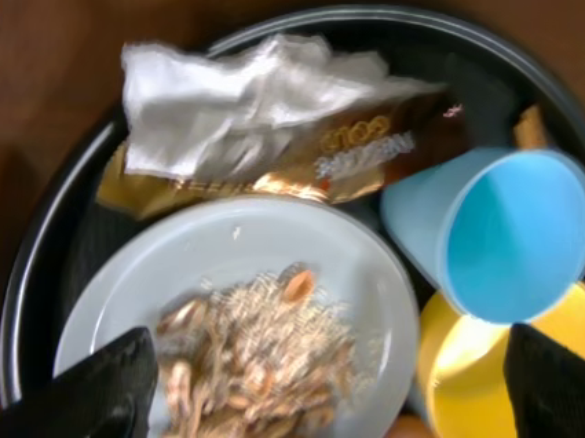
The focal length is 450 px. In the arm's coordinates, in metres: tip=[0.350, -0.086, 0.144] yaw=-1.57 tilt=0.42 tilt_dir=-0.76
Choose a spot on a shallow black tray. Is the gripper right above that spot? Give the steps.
Shallow black tray: at (435, 47)
Where the gripper would land: (251, 215)
Offset right in the picture ≈ 0.100 m
Offset up in the picture ≈ 0.088 m
Picture right, in the arm's axes = (cos(yaw), sin(yaw)) = (cos(-1.57), sin(-1.57)) = (0.001, -1.000)
Picture up, in the arm's axes = (-sin(yaw), cos(yaw)) = (1.000, 0.001)
Move = offset right * picture right + offset up * picture up = 0.100 * (0.001, -1.000) + 0.088 * (1.000, 0.001) = (0.088, -0.100) m
Goal = tip + move = (0.350, -0.086) + (0.088, -0.100) = (0.438, -0.186) m
Length of the move = sqrt(0.088^2 + (-0.100)^2) = 0.133 m
Lined up (within 0.02 m)? 0.133 >= 0.02, so no
